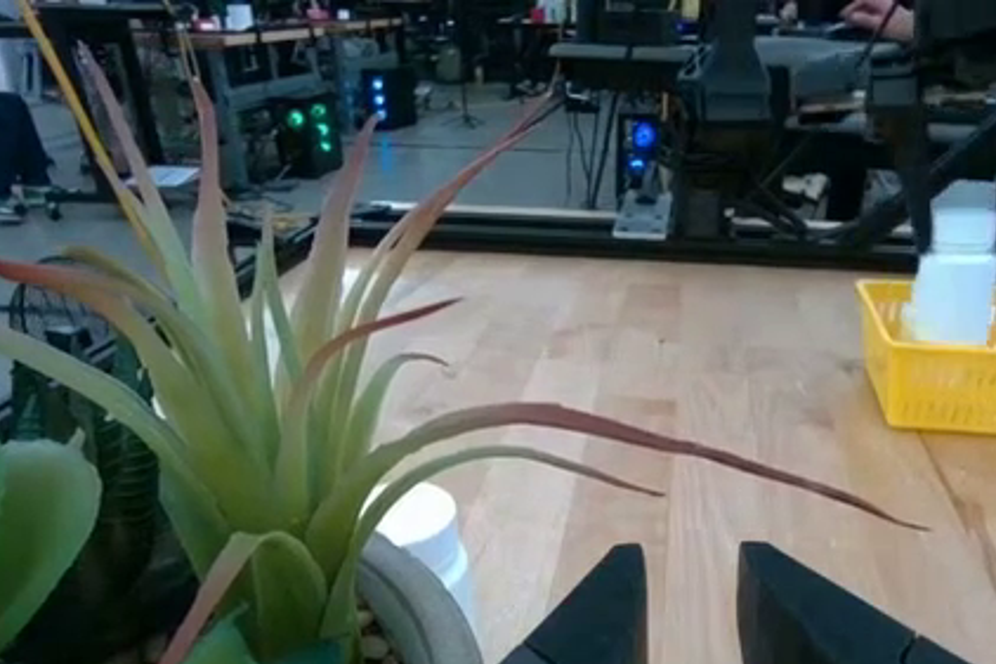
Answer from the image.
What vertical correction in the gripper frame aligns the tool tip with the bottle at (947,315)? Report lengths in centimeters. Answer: down by 3.0
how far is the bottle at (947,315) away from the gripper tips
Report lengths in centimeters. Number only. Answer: 38.3
